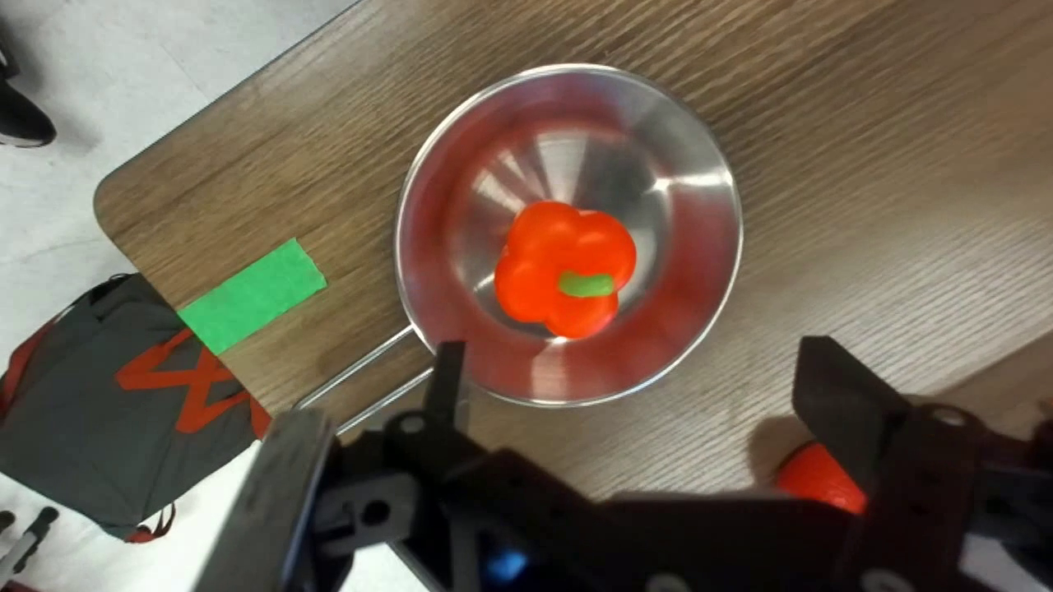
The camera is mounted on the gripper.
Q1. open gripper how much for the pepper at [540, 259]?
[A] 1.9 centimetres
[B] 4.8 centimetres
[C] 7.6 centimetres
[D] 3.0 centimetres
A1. [B] 4.8 centimetres

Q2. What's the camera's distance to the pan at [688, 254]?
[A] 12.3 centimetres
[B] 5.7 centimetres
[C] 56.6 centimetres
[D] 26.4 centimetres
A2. [D] 26.4 centimetres

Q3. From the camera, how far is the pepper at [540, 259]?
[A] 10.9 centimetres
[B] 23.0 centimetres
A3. [B] 23.0 centimetres

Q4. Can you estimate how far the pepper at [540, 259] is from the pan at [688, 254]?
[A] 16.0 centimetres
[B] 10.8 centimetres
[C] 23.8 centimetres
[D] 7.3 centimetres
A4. [D] 7.3 centimetres

